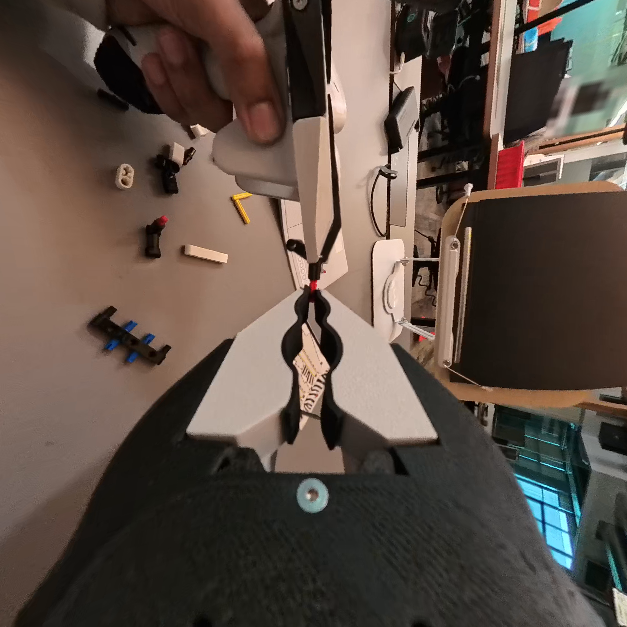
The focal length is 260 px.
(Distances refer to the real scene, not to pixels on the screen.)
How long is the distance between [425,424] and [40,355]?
0.695 feet

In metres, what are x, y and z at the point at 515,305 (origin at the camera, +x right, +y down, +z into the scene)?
(0.307, -0.012, 0.401)

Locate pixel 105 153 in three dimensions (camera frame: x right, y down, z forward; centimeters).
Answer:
(-13.6, -10.5, 17.3)

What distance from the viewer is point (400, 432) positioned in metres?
0.065

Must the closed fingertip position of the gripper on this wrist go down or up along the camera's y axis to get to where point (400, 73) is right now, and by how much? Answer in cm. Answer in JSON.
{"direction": "up", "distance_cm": 45.5}

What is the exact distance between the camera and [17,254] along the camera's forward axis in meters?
0.146

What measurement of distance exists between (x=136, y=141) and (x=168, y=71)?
0.076 m

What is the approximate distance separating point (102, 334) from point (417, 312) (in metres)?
3.233

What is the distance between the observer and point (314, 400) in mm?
390

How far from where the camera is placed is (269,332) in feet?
0.324

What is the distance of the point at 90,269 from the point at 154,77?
0.118 meters

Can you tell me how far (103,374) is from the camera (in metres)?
0.183

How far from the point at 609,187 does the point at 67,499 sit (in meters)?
0.655

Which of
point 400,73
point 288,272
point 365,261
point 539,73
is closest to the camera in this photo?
point 288,272

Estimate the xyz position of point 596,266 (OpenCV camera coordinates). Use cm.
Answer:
(40.6, -6.7, 37.7)

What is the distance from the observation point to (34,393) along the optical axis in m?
0.157

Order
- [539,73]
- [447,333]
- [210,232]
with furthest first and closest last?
[539,73]
[447,333]
[210,232]

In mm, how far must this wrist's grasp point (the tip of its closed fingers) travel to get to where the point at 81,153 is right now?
167

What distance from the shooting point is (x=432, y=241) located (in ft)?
7.225

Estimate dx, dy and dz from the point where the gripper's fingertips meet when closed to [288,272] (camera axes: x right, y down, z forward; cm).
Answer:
(-3.0, -3.6, 16.7)

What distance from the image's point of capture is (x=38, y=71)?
0.479 feet

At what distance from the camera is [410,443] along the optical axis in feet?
0.208

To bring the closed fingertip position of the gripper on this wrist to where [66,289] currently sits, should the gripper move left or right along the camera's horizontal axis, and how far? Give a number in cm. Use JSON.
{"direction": "left", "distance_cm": 15.4}

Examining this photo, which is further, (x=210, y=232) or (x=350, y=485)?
(x=210, y=232)

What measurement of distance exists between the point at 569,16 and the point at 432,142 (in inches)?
128.65

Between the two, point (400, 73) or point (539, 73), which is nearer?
point (400, 73)

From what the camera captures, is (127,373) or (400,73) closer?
(127,373)
